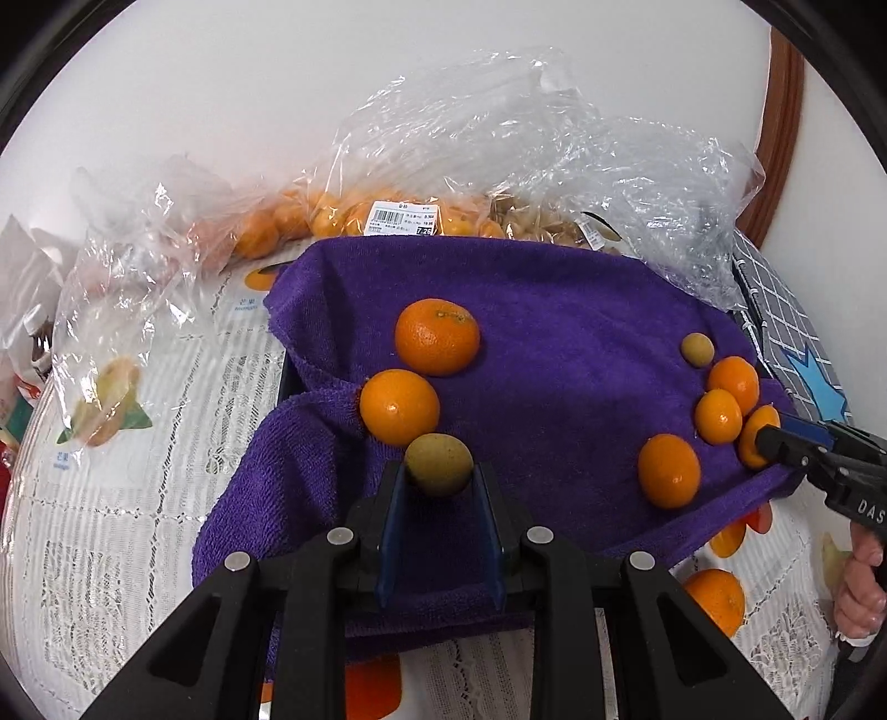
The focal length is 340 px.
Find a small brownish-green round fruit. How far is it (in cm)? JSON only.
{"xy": [438, 461], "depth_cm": 11.9}
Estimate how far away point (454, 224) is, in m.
0.25
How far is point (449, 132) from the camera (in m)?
0.26
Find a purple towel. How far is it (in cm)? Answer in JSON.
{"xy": [580, 371], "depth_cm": 18.9}
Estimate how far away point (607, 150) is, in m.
0.24
